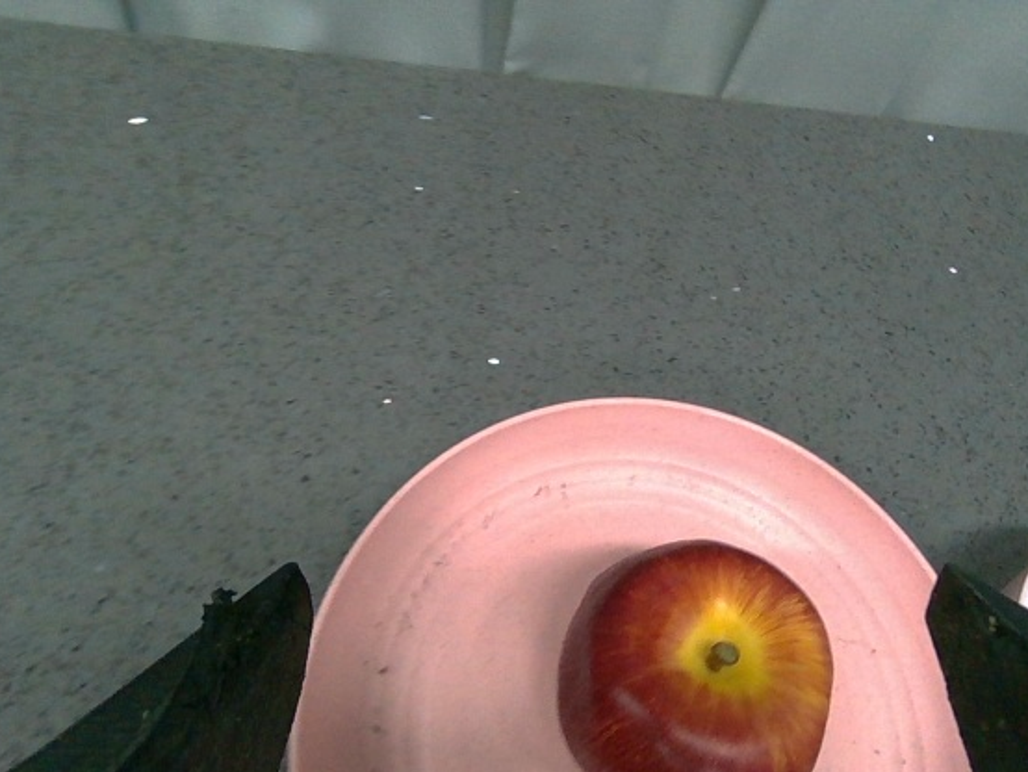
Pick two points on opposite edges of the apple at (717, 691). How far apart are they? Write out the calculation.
Physical span ≈ 7.1 cm
Edge pixels: (561, 660), (827, 713)
Apparent span = √((827 − 561)² + (713 − 660)²) = 271 px
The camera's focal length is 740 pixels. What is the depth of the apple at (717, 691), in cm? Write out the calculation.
Depth = focal length × physical span ÷ apparent span = 740 × 7.1 ÷ 271 = 19.4 cm
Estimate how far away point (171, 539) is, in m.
0.262
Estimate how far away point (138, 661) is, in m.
0.242
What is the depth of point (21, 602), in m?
0.246
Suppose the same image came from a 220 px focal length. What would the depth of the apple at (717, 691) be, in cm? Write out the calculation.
Depth = focal length × physical span ÷ apparent span = 220 × 7.1 ÷ 271 = 5.8 cm
